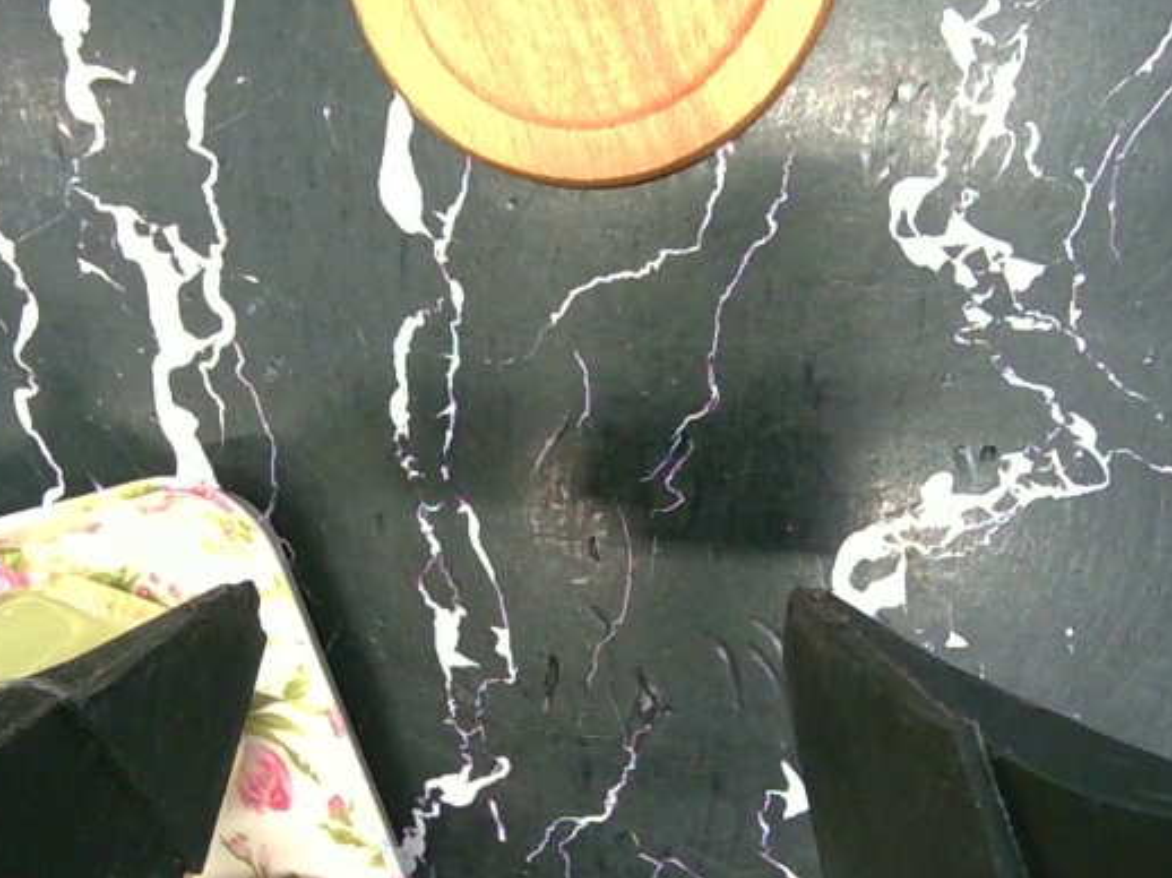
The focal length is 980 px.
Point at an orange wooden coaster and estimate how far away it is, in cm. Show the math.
Position in the image: (587, 53)
Opposite edges: (381, 62), (799, 62)
Size in the image = 799 − 381 = 418 px
True size ≈ 7.6 cm
Depth = focal length × true size ÷ size in the image = 980 × 7.6 ÷ 418 = 17.8 cm
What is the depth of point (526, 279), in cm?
19.7
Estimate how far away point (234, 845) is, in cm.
24.7
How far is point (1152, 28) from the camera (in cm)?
16.7
